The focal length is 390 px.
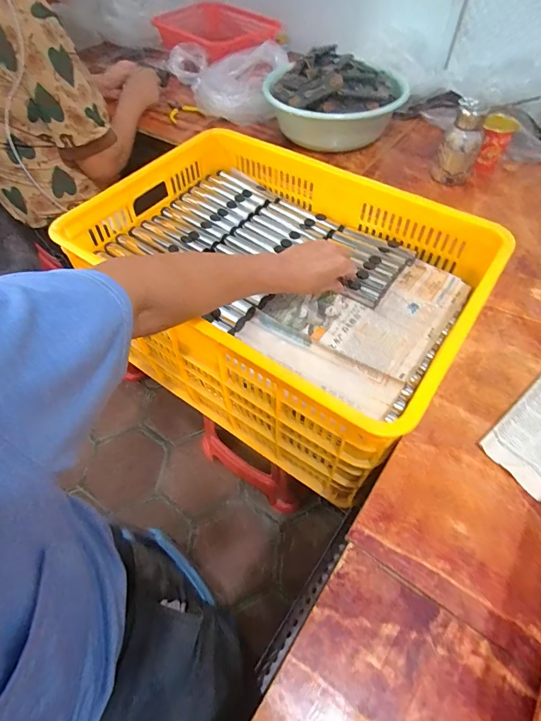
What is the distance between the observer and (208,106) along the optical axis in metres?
0.872

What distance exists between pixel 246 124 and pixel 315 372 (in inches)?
27.08

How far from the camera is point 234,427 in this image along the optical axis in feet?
2.339

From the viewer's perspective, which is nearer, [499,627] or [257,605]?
[499,627]

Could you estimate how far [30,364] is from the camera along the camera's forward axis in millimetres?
228

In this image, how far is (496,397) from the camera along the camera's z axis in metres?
0.492

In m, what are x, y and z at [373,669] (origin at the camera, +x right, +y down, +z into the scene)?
(0.091, 0.275, 0.345)

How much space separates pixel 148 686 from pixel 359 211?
736 mm

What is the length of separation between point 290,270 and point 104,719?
0.524m

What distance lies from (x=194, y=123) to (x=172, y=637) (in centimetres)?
101.2

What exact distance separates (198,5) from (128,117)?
1.822ft

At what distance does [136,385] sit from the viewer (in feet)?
4.330

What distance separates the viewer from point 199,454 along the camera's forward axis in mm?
1148

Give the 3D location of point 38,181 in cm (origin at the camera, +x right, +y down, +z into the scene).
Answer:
(-47.6, -36.9, 79.7)

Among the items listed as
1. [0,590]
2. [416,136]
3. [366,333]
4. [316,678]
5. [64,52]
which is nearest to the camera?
[0,590]

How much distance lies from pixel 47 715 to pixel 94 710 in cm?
9.4

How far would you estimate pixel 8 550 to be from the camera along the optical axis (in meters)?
0.219

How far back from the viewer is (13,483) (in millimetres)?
218

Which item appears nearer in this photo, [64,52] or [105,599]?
[105,599]

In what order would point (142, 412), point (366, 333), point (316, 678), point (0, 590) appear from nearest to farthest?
point (0, 590), point (316, 678), point (366, 333), point (142, 412)

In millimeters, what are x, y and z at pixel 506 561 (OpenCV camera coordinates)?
(238, 203, 392)

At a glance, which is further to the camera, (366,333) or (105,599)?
(366,333)

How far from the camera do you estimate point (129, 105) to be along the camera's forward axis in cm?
88.1
